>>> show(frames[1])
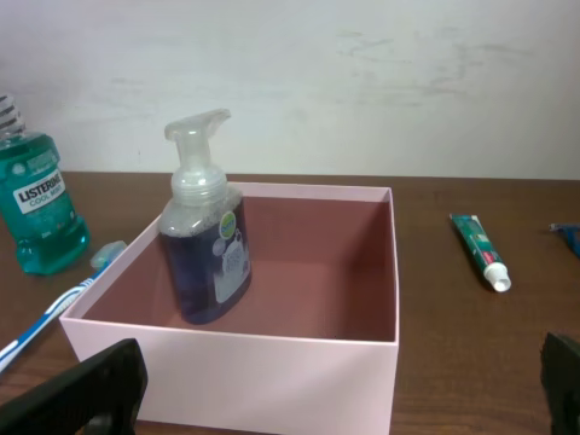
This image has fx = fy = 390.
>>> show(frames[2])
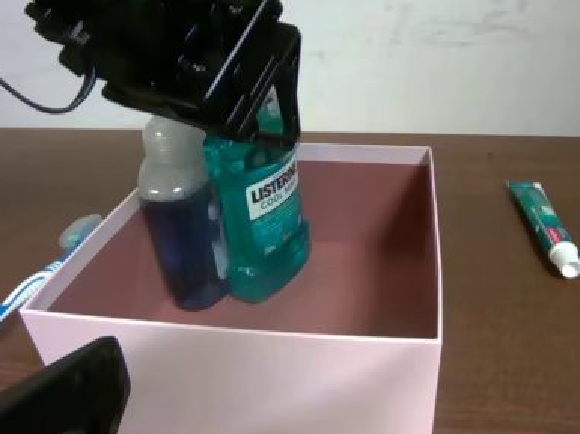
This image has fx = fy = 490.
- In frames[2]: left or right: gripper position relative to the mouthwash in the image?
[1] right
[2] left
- [1] right
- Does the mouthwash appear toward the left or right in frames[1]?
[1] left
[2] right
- [1] left
